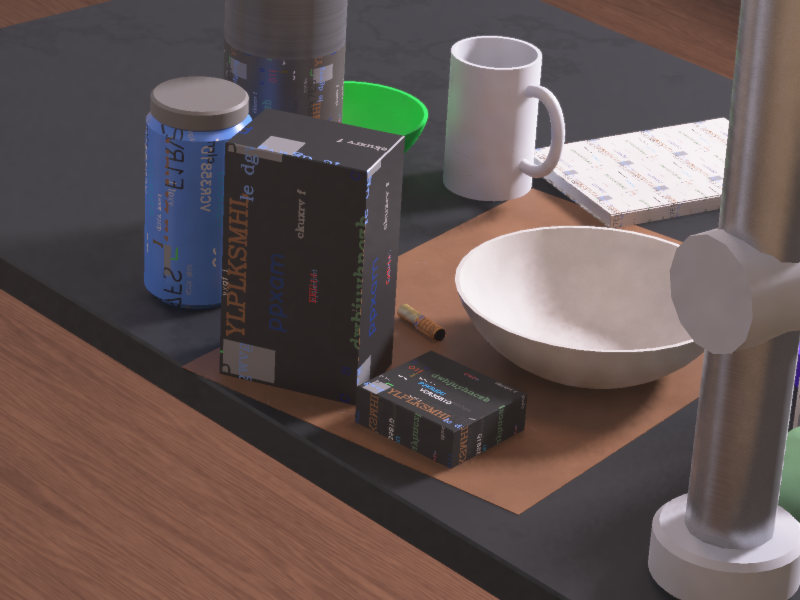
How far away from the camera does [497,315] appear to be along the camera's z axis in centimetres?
188.4

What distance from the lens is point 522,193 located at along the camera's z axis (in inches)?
82.99

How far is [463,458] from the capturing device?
1731mm

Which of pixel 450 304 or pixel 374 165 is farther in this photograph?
pixel 450 304

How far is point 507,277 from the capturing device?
1908 millimetres

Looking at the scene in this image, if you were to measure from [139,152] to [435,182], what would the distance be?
237 mm

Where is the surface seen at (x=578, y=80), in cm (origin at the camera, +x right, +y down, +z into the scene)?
(15.4, -18.9, 233.2)

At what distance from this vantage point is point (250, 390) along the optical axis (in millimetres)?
1805

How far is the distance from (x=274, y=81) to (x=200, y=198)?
11.9 cm

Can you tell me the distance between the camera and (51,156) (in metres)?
2.131

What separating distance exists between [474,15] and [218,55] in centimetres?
25.9

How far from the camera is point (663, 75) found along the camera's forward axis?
7.720 ft

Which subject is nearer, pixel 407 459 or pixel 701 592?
pixel 701 592

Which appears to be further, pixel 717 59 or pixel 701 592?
pixel 717 59

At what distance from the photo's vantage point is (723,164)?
2.154 meters

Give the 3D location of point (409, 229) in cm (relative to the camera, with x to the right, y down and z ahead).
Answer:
(0.7, -5.3, 204.5)

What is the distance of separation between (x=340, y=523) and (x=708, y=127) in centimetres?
123.4
